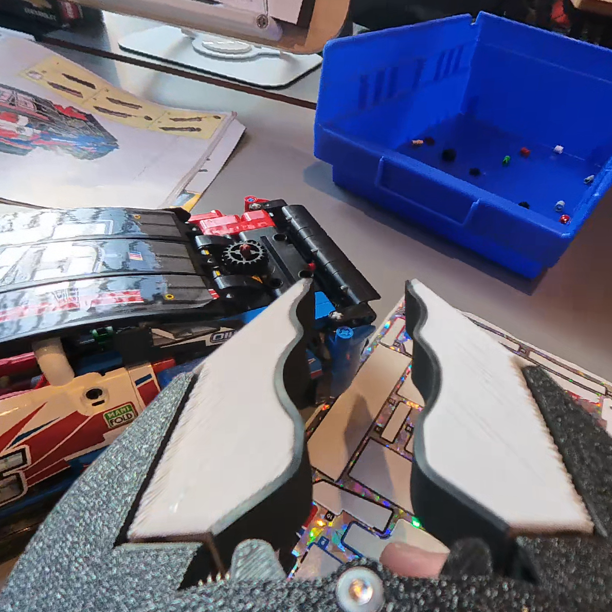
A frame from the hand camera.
Prompt: Which is nearest the camera out of point (334, 448) and the car at (84, 314)?
Response: car at (84, 314)

Prompt: Which is nearest the camera out of the sticker sheet at (404, 410) and the blue bin at (484, 138)?
Response: sticker sheet

Prompt: Which is nearest the camera out of point (558, 39) and point (369, 411)?
Response: point (369, 411)

Prompt: Which is nearest the camera out of point (417, 143) and point (537, 443)?
Response: point (537, 443)

Prompt: Which is nearest the camera out of point (257, 115) and point (260, 272)?
Response: point (260, 272)

Prompt: What's the length of the vector from the sticker sheet at (404, 410) to point (334, 448)? (in mm)
Response: 42

Prompt: Please compute the straight-line distance between the blue bin at (484, 138) and point (537, 443). (in mm)
Response: 479

